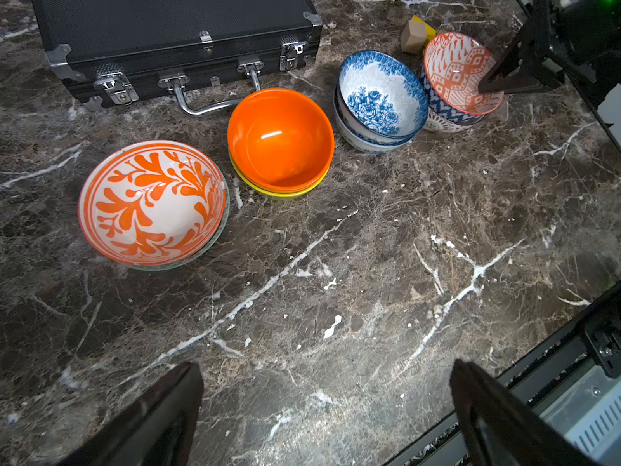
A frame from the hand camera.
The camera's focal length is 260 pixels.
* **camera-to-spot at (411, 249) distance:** 335 mm.
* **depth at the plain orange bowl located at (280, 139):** 309 mm.
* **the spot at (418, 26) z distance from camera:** 403 mm.
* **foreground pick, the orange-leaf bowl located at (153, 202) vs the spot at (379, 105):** The orange-leaf bowl located at (153, 202).
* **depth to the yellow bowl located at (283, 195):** 271 mm.
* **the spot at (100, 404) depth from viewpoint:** 251 mm.
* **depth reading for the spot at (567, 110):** 456 mm.
